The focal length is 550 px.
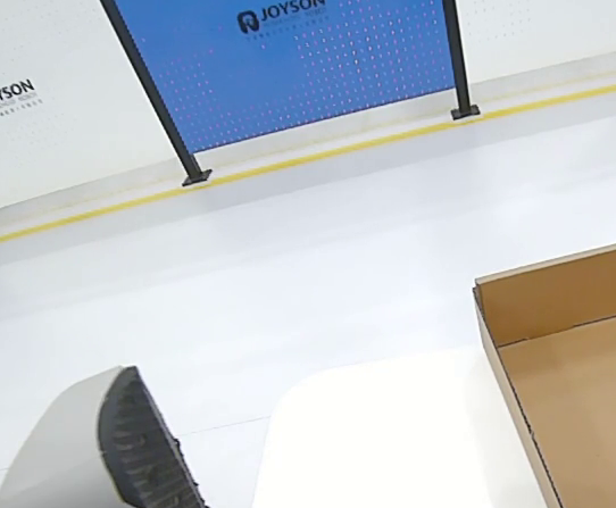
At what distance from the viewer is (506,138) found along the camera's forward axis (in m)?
2.400

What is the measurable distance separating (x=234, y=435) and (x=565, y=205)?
1322mm

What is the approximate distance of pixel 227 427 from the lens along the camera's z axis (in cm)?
142.8

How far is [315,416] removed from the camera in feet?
1.355

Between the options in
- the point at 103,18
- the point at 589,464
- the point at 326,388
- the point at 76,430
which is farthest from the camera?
the point at 103,18

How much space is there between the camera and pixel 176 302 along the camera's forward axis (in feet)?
6.647

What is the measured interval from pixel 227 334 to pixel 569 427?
1.521 meters

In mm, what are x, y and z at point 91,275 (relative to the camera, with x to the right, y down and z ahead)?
(-854, 98, 2384)

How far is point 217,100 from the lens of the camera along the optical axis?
2.895 metres

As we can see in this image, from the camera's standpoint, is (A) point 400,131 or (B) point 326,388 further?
(A) point 400,131

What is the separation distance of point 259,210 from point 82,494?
238.9 centimetres

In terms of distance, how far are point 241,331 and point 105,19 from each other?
168.7 centimetres

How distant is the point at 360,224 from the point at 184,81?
1240mm

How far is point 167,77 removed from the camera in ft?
9.376

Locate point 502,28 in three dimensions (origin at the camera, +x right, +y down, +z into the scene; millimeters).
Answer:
(874, -1010, 2572)

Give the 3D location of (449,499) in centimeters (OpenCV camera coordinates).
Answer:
(8.6, 15.2, 31.2)

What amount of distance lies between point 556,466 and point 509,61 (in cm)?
267.0

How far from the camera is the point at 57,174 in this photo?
3032 millimetres

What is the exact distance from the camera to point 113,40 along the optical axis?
2785 millimetres

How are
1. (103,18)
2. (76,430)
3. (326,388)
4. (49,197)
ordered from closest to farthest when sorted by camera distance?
(76,430) → (326,388) → (103,18) → (49,197)

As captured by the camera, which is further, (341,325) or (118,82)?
(118,82)

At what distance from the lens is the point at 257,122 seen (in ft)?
9.626

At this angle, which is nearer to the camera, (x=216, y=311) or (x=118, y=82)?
(x=216, y=311)
